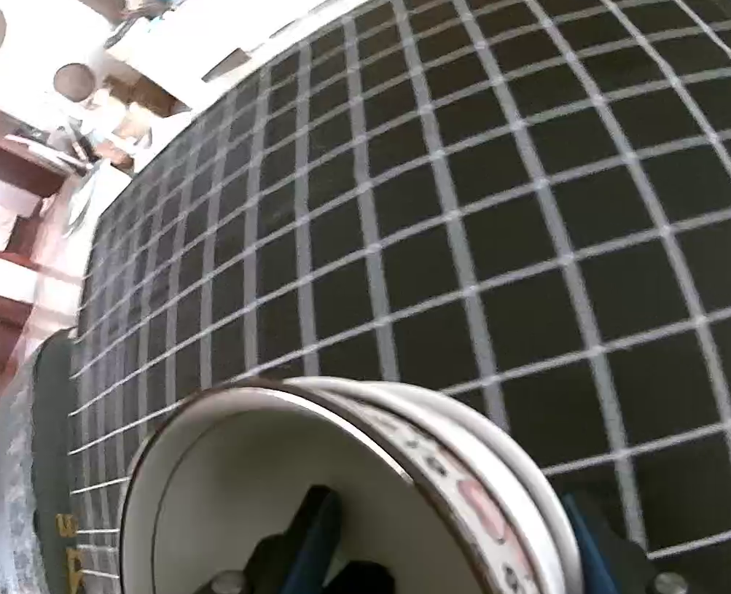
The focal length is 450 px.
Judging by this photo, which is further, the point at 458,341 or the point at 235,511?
the point at 458,341

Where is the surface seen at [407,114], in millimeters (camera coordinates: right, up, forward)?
(24, 128, 292)

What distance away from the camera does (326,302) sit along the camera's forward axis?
271mm

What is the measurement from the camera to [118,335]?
16.86 inches

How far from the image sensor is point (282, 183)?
13.35 inches

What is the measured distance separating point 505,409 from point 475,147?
0.155 metres

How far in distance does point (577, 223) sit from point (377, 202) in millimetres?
124

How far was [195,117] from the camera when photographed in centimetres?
49.7

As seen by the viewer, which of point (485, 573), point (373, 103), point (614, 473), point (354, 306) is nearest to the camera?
point (485, 573)

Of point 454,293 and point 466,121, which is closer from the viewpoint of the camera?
point 454,293

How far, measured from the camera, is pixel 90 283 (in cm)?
53.2

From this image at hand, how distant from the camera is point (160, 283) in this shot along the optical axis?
1.317ft

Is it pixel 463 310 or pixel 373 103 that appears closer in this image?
pixel 463 310

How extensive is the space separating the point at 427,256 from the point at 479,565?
19.2 cm

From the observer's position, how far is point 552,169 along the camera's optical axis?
219 mm

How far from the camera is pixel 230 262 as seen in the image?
0.342 m

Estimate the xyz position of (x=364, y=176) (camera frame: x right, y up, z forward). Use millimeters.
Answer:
(-3, 81, 291)

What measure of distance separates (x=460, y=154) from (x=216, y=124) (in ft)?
1.037

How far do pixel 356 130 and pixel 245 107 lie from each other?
7.19 inches

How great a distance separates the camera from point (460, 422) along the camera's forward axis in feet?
0.329

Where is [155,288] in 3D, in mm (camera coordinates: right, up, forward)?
(-207, 16, 405)

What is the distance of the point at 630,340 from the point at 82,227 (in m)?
1.804

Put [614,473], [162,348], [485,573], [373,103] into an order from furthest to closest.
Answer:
[162,348]
[373,103]
[614,473]
[485,573]
